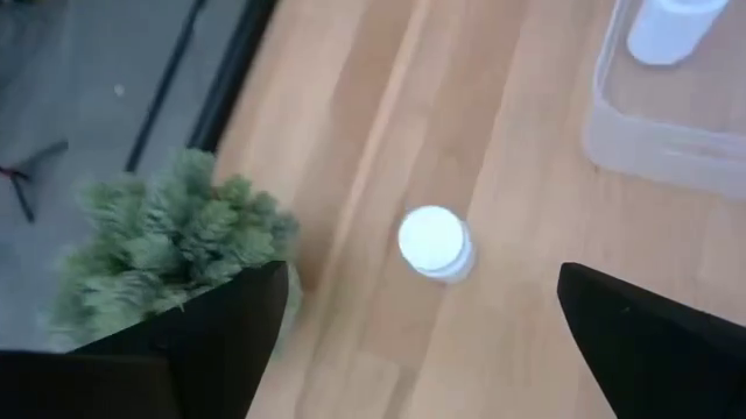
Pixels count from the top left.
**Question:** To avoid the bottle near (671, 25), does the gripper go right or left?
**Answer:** left

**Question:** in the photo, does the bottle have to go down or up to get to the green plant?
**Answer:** down

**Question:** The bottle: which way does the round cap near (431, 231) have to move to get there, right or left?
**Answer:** right

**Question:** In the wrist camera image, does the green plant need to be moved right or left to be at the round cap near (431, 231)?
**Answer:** right

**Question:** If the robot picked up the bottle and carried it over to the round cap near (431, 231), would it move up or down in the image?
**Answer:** down

